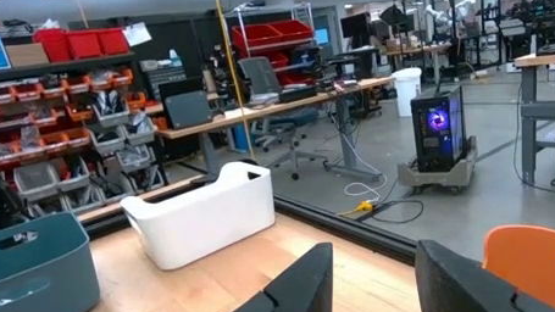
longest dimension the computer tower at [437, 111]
52 cm

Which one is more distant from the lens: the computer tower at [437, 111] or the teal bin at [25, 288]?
The computer tower

